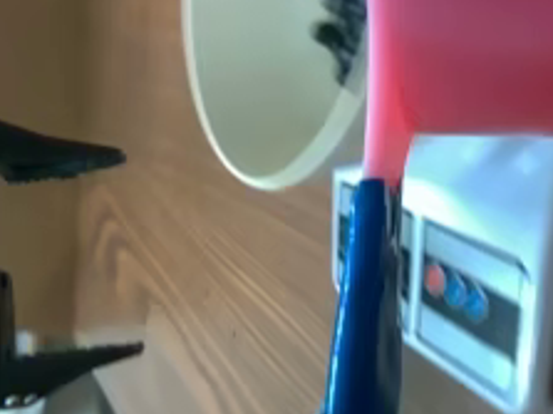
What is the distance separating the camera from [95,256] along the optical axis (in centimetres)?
97.7

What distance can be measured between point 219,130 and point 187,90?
35.1cm

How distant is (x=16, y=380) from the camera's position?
368 millimetres

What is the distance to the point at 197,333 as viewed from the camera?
0.661 metres

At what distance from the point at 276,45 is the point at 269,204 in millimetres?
187

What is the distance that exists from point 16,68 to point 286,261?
608 millimetres

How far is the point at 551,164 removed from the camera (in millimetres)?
267

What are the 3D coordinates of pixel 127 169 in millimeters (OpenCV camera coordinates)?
(-148, -36, 842)

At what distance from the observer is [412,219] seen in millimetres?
341

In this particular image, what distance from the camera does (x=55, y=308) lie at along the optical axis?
1098mm

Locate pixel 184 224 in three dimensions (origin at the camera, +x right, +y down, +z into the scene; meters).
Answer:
(-0.074, 0.016, 0.684)

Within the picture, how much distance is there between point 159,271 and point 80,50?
1.256ft

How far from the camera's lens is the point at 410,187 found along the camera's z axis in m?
0.342

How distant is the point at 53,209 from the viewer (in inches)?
41.61

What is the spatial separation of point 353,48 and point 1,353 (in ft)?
0.740

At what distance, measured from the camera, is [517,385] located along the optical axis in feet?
0.942

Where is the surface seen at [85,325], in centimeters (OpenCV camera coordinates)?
(-23.9, 15.3, 104.2)
